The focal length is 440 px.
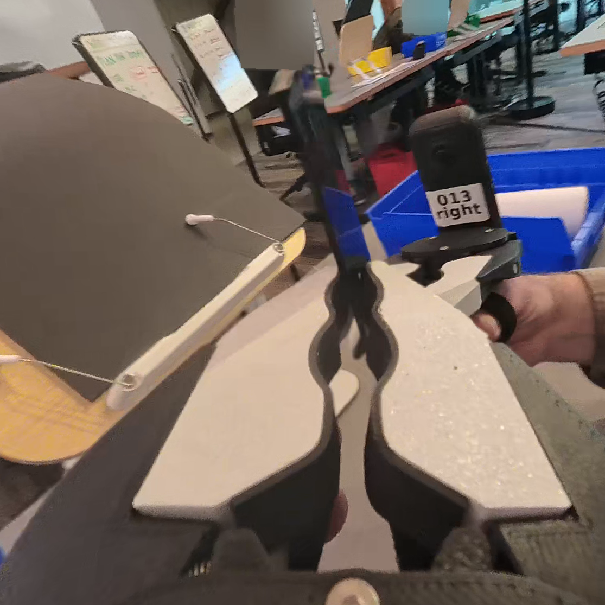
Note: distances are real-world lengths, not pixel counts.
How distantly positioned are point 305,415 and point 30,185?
0.44 meters

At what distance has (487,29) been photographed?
3.17 metres

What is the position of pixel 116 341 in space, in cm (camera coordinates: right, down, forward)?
(-14.0, 3.0, 35.9)

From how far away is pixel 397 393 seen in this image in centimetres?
8.0

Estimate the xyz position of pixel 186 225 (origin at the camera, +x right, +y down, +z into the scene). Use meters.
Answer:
(-0.109, -0.076, 0.446)

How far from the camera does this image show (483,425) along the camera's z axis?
72 millimetres

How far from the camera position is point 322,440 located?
7.3 cm

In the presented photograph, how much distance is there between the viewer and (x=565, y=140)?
9.117 ft

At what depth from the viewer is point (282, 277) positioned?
98.14 inches

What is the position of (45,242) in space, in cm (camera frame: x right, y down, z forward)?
(-20.9, -5.0, 39.3)

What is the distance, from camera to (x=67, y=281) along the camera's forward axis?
0.38 metres

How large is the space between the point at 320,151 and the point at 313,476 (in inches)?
2.82

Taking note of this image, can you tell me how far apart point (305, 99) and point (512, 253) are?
184 millimetres

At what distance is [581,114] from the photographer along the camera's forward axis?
3.09m

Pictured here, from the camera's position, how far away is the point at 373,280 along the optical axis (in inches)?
4.52

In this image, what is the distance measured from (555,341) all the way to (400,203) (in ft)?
1.49

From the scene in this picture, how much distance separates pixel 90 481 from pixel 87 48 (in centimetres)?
159.1
